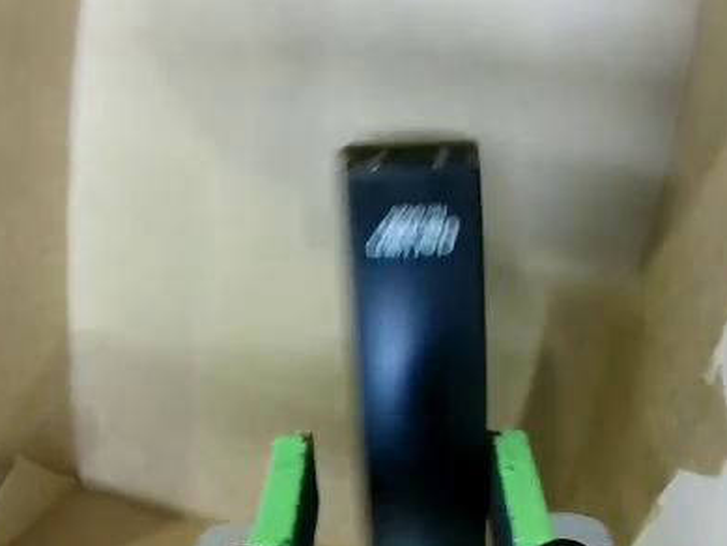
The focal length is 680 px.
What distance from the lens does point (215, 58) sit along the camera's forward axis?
19.1 centimetres

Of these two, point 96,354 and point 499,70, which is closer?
point 499,70

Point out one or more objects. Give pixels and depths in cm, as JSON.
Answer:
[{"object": "black stapler", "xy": [412, 313], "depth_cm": 14.8}]

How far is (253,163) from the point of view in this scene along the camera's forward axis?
199mm

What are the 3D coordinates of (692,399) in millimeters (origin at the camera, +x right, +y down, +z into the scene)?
(63, 23, 118)

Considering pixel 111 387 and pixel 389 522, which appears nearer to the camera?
pixel 389 522

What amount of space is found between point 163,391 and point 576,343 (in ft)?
0.46

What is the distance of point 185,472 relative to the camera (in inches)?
9.36

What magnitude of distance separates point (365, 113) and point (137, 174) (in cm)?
7.5

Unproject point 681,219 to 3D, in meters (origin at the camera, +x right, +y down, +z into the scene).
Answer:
(0.076, -0.013, 0.152)

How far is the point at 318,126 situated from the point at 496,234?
5.9 centimetres

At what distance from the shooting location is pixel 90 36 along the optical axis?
0.20 metres

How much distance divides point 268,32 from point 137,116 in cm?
4.9

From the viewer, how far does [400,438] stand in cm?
15.5

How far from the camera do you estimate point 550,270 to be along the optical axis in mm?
192

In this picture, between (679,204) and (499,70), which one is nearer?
(679,204)

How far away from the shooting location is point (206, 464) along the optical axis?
0.23 m

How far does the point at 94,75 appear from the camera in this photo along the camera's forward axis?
0.650ft
